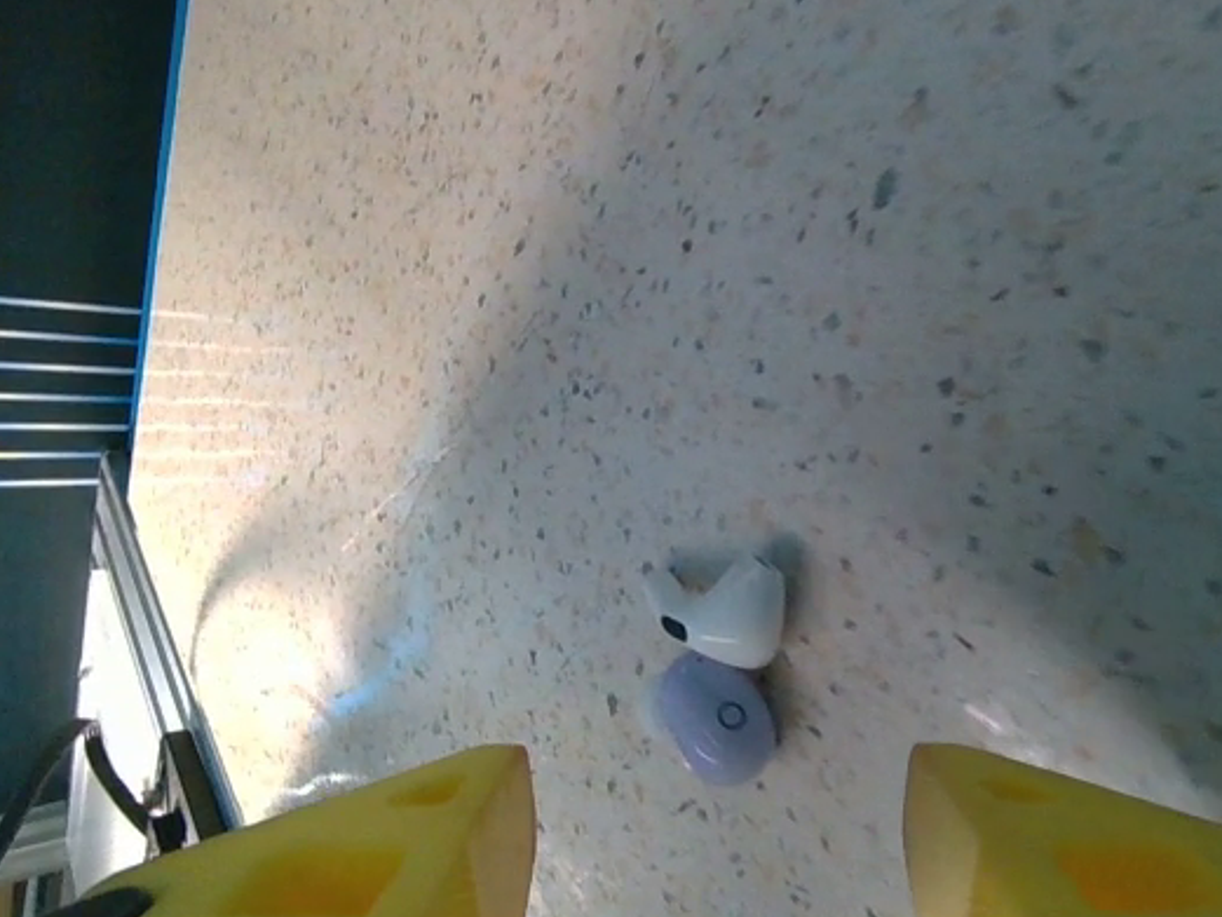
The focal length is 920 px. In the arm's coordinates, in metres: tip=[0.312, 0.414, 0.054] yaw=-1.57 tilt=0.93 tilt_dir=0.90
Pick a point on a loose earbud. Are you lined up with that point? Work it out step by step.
Loose earbud: at (718, 711)
Where the gripper would land if it went straight down: (943, 722)
Error right in the picture: about -0.032 m
Error up in the picture: about -0.001 m
Picture right, in the arm's axes = (cos(yaw), sin(yaw)) = (cos(-1.57), sin(-1.57)) = (0.001, -1.000)
Picture up, in the arm's axes = (-sin(yaw), cos(yaw)) = (1.000, 0.001)
Move = error right * picture right + error up * picture up = -0.032 * (0.001, -1.000) + (-0.001) * (1.000, 0.001) = (-0.001, 0.032) m
Target = tip + move = (0.312, 0.414) + (-0.001, 0.032) = (0.311, 0.446) m
Distance to move = sqrt((-0.001)^2 + 0.032^2) = 0.032 m
Lined up (within 0.02 m)? 0.032 >= 0.02, so no
